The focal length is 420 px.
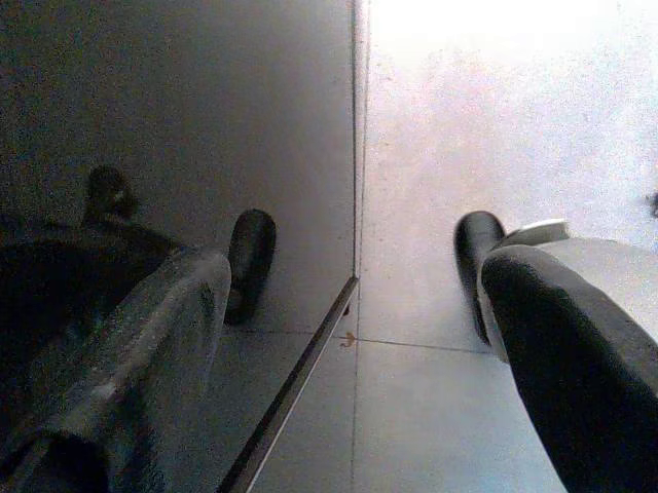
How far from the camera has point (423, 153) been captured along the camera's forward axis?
595 mm

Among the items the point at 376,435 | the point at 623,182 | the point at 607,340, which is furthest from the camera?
the point at 376,435

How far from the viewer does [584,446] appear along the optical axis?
0.222 ft

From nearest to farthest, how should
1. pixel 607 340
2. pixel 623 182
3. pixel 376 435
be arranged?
1. pixel 607 340
2. pixel 623 182
3. pixel 376 435

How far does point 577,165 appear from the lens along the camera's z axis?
1.835 feet

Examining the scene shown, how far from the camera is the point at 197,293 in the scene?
0.266ft

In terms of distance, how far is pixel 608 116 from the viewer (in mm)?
541

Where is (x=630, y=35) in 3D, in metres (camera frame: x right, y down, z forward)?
(0.373, -0.263, 0.521)

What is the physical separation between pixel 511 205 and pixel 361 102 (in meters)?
0.257

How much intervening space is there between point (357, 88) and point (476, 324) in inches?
15.13

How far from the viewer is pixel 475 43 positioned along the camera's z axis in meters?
0.557

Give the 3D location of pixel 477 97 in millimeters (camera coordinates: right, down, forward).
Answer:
(198, -202, 568)

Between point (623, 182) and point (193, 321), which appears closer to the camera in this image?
point (193, 321)

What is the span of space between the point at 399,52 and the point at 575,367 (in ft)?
1.923

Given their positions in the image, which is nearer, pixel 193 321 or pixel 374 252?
pixel 193 321

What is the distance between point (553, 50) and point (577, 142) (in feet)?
0.402

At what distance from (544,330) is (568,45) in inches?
23.47

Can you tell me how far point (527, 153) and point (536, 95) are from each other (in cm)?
7.6

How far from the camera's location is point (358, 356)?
672mm

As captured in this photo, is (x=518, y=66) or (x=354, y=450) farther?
(x=354, y=450)

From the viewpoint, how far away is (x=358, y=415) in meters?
0.689

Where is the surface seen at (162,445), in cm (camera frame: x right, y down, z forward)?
(-2.8, 3.3, 6.9)

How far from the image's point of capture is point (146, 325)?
67mm
